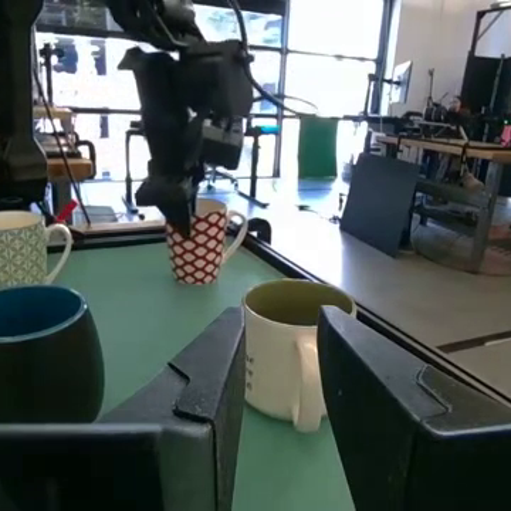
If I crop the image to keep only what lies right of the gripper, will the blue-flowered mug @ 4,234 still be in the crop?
No

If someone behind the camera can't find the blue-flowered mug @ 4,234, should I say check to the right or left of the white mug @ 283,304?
Left

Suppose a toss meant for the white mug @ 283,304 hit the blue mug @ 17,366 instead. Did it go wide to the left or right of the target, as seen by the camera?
Left

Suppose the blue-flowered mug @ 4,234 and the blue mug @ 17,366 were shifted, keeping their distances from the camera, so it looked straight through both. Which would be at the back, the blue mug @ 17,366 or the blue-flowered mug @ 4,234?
The blue-flowered mug

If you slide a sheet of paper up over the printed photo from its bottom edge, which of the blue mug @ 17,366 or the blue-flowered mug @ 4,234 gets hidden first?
The blue mug

